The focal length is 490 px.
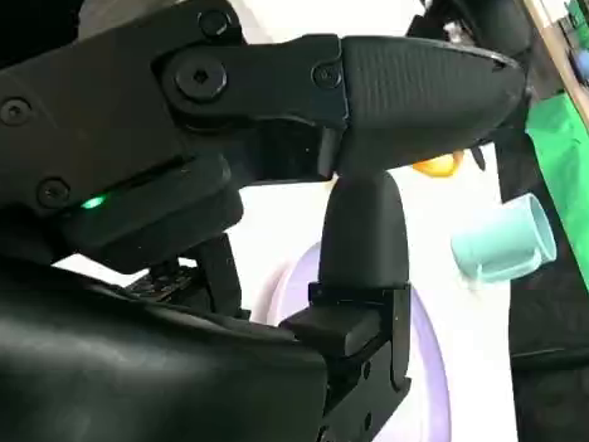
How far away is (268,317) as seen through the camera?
283mm

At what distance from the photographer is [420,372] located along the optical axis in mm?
366

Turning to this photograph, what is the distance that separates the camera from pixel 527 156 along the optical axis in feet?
3.561

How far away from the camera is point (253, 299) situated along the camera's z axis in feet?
0.951
